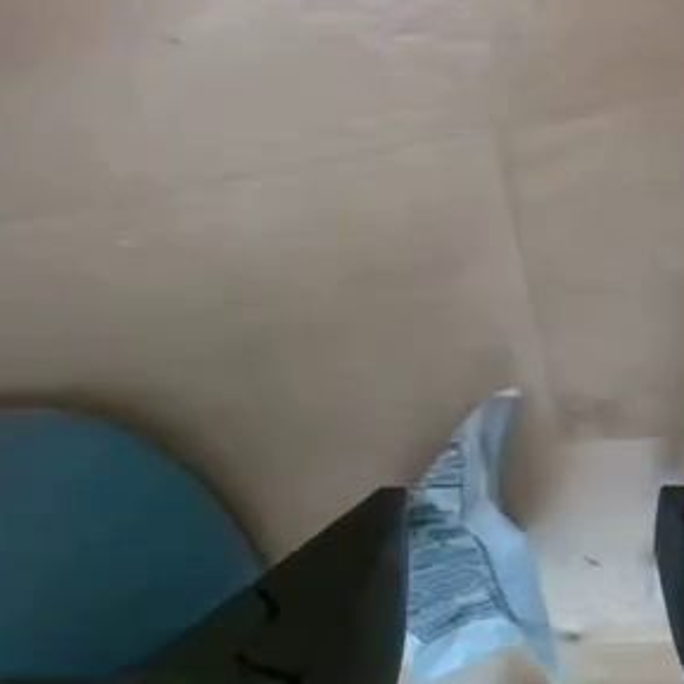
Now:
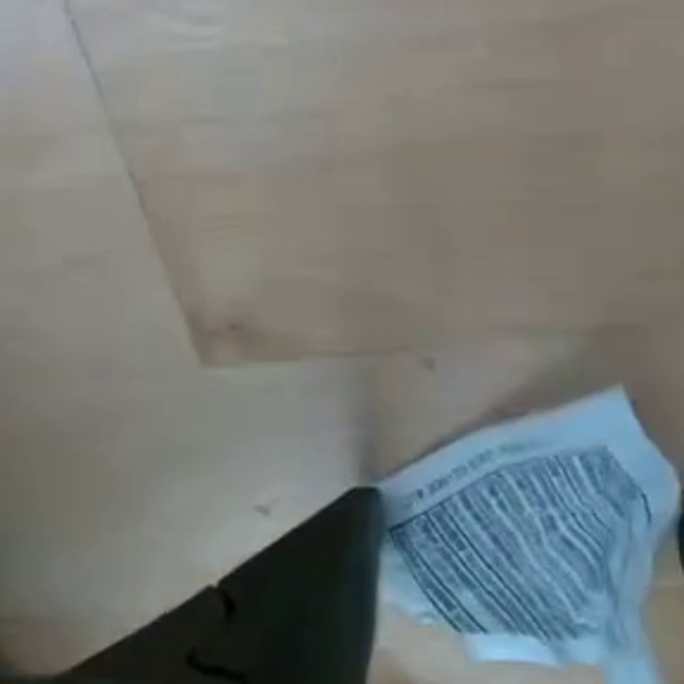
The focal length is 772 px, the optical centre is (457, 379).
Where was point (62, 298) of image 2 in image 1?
[448, 384]
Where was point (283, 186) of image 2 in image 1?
[668, 295]
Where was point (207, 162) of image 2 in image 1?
[601, 276]
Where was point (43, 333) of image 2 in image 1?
[425, 412]
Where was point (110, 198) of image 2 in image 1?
[507, 305]
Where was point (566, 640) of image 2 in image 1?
out of view
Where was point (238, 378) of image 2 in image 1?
[593, 451]
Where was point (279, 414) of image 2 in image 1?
[624, 481]
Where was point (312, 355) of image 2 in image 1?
[665, 433]
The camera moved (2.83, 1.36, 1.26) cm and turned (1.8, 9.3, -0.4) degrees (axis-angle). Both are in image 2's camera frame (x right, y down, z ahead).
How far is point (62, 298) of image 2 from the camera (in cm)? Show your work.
In image 1: (448, 384)
Lens distortion: small
With the camera's turn undone = (448, 384) rotated by (-1.8, -9.3, 0.4) degrees = (321, 408)
Shift in x = 321 - 62 = 259 px
Pixels from centre = 321 - 457 = -136 px
Depth = (focal length * move right - pixels from centre * move ahead) / shift = (772 * 2.83 - (-136) * 1.26) / 259 = (2184.76 - (-171.36)) / 259 = 2356.12 / 259 = 9.1 cm
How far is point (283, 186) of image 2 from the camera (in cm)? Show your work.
In image 1: (668, 295)
Lens distortion: small
With the camera's turn undone = (668, 295) rotated by (-1.8, -9.3, 0.4) degrees = (538, 323)
Shift in x = 538 - 283 = 255 px
Pixels from centre = 538 - 457 = 81 px
Depth = (focal length * move right - pixels from centre * move ahead) / shift = (772 * 2.83 - 81 * 1.26) / 255 = (2184.76 - 102.06) / 255 = 2082.7 / 255 = 8.2 cm
